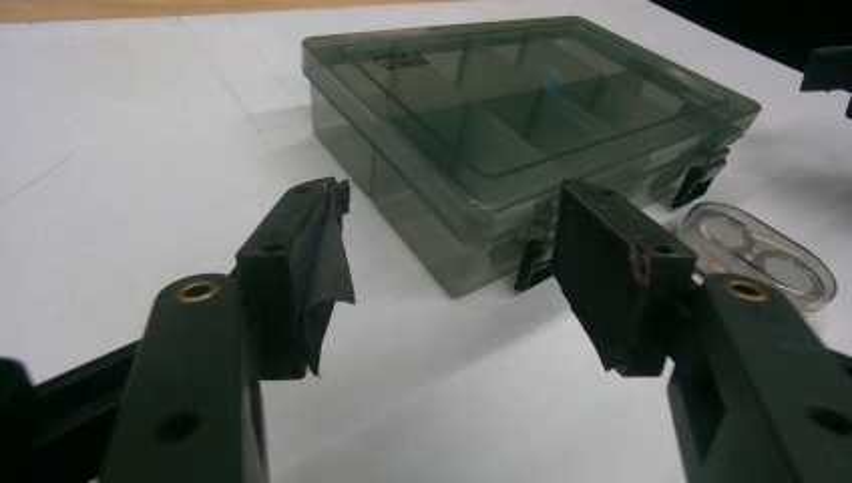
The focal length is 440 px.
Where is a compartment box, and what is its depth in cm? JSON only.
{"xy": [469, 113], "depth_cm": 18.2}
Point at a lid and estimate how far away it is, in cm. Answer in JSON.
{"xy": [738, 244], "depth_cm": 19.4}
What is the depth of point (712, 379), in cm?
6.8
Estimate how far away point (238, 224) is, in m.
0.18
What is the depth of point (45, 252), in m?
0.15
